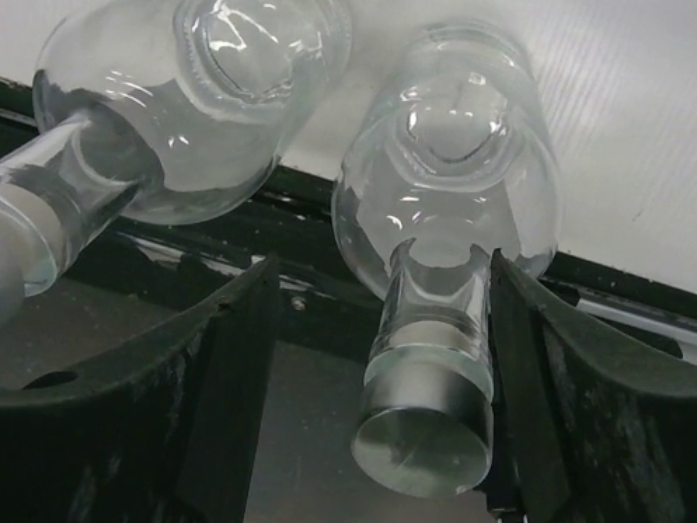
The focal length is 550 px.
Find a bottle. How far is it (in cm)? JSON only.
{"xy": [176, 87], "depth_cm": 18.2}
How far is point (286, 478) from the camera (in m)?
0.54
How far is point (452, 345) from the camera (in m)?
0.13
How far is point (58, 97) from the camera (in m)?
0.18
